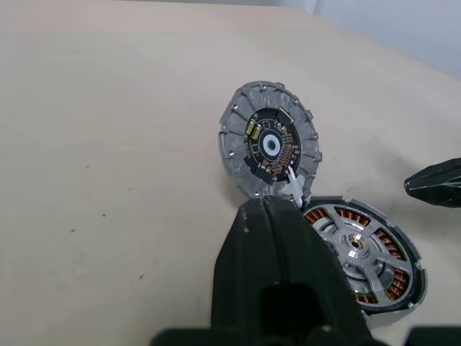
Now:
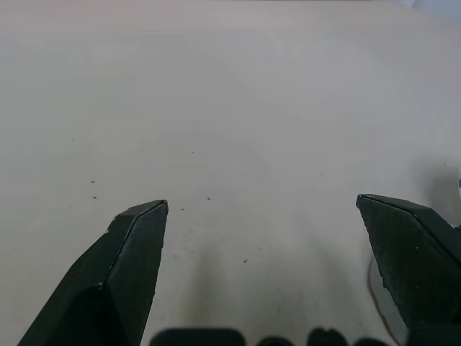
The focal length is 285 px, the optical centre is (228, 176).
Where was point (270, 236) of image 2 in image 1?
[188, 233]
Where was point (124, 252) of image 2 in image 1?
on the gripper
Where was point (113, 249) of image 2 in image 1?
on the gripper
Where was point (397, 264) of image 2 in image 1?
on the gripper
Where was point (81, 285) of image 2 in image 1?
on the gripper
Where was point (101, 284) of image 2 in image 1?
on the gripper
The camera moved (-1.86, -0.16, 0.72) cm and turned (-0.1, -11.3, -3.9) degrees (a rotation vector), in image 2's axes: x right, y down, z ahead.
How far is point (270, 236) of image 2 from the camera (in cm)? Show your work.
In image 1: (188, 233)
Lens distortion: small
Without the rotation = (188, 233) rotated by (0.1, 11.3, 3.9) degrees = (241, 231)
Disparity in x = 241 − 270 = -29 px
Pixels from centre = 241 − 228 = 13 px
Depth = (focal length × move right − pixels from centre × move ahead) ÷ disparity = (285 × (-1.86) − 13 × 0.72) ÷ (-29) = (-530.1 − 9.36) ÷ (-29) = -539.46 ÷ (-29) = 18.6 cm
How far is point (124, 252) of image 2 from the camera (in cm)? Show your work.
In image 1: it moves with the camera, so can't triangulate
Estimated depth ≈ 6.7 cm
